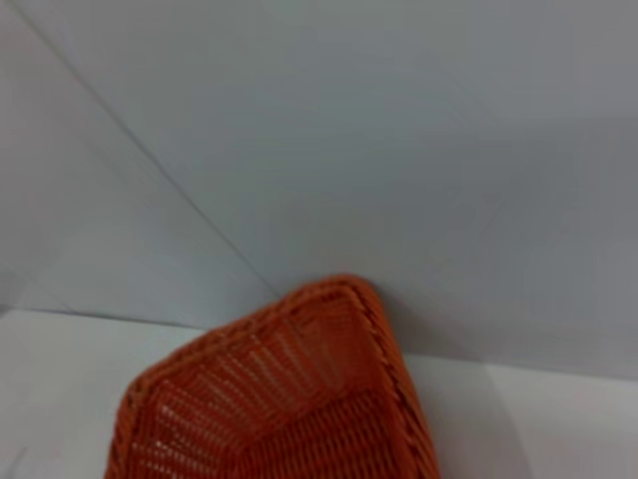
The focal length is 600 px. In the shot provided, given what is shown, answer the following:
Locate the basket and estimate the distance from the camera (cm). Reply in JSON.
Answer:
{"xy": [289, 390], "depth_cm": 50.2}

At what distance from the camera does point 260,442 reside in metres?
0.512

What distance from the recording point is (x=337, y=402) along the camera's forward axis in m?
0.498

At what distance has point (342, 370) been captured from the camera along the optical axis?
0.488 meters

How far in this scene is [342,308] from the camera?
0.433 m

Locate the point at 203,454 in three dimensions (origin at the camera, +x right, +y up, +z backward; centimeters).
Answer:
(-10.0, -17.6, -50.1)

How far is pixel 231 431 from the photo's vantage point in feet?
1.677

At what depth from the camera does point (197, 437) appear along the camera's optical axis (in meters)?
0.499

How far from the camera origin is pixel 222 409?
1.655 feet

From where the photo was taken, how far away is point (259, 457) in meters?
0.502
